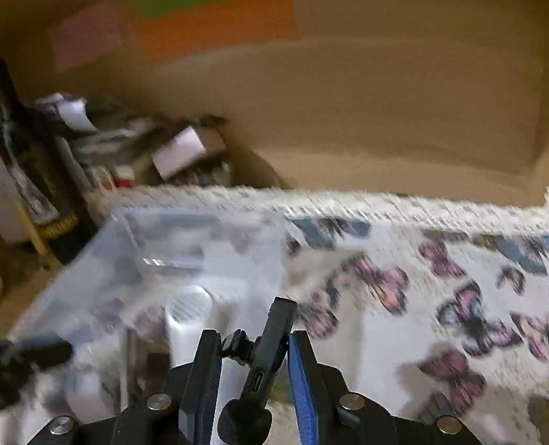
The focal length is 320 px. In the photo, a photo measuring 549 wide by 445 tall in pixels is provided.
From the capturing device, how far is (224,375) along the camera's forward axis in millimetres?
156

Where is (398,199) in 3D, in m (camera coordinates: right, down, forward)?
(0.140, -0.028, 0.346)

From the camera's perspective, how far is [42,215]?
12.63 inches

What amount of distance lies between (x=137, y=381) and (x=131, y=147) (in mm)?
273

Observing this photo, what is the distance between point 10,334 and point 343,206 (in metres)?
0.427

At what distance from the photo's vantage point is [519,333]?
0.206 meters

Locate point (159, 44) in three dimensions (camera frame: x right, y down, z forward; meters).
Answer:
(-0.148, -0.247, 0.369)

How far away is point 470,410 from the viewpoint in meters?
0.164

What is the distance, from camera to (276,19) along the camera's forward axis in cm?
33.0

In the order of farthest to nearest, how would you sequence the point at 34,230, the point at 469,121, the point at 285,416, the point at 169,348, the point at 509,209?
1. the point at 34,230
2. the point at 469,121
3. the point at 509,209
4. the point at 169,348
5. the point at 285,416

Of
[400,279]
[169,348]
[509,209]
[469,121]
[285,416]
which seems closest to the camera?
[285,416]

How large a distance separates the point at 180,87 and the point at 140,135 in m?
0.097

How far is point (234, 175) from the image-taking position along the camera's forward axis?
0.417 metres

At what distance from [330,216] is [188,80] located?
26.0 cm

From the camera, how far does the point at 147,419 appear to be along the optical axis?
64 millimetres

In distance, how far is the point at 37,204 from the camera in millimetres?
312

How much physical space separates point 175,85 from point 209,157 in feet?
0.389

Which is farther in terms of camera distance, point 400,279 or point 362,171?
point 362,171

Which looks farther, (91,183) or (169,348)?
(91,183)

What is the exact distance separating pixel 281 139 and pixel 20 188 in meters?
0.339

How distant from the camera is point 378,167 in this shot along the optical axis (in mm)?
410

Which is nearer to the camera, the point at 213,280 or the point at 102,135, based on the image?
the point at 213,280

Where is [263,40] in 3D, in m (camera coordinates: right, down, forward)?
(-0.009, -0.223, 0.349)
